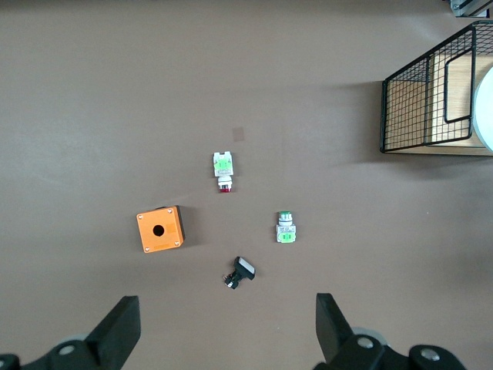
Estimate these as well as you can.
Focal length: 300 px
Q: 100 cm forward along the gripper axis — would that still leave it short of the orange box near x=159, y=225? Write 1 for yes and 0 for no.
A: 0
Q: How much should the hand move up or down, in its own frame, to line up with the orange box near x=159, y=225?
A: down by 4.6 cm
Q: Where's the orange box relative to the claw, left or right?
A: left
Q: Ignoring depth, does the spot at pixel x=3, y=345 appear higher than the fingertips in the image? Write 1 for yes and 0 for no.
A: 0
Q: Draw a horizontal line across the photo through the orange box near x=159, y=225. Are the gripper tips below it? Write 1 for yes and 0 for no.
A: 1
